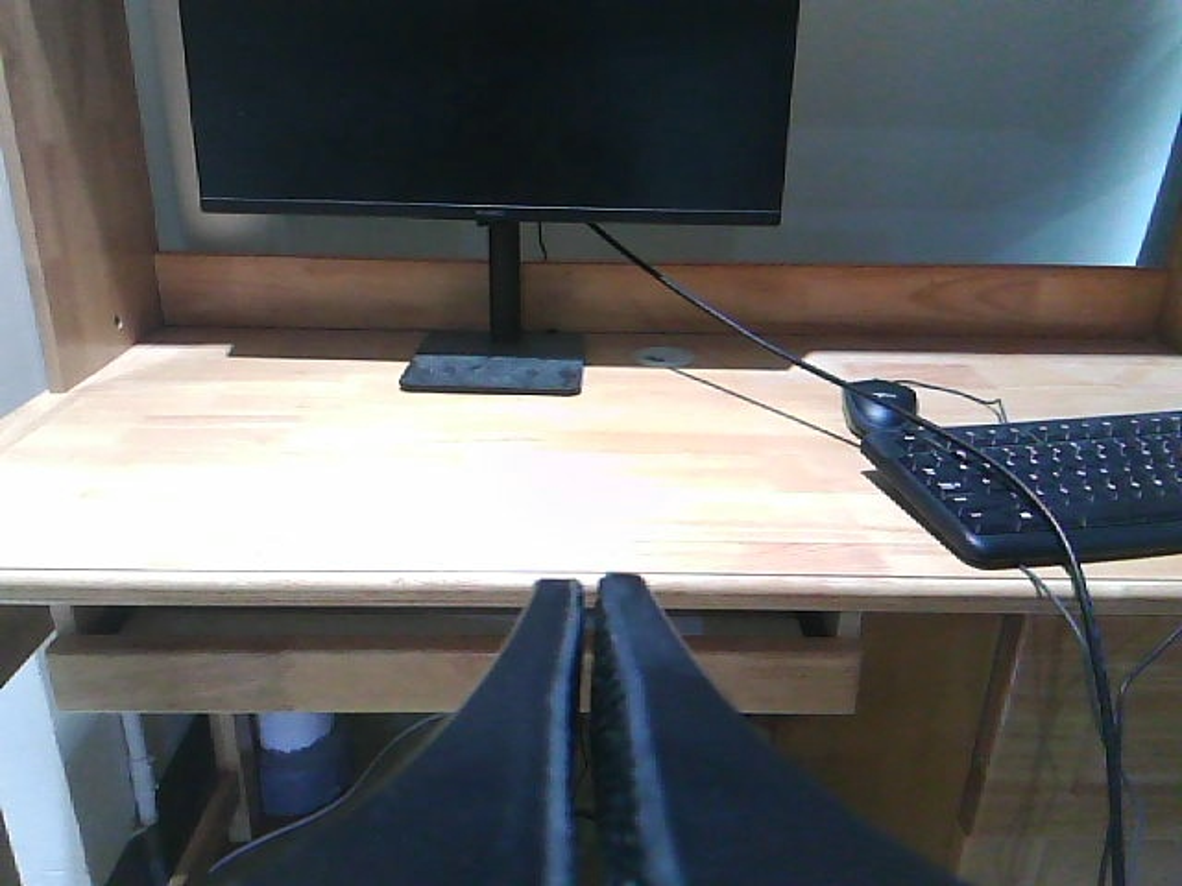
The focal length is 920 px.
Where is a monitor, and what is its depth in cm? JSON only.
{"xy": [490, 102], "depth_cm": 81.9}
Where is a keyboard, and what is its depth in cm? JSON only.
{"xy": [1053, 484], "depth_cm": 62.9}
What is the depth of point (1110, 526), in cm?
59.5
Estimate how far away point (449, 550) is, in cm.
58.5
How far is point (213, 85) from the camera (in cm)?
81.0
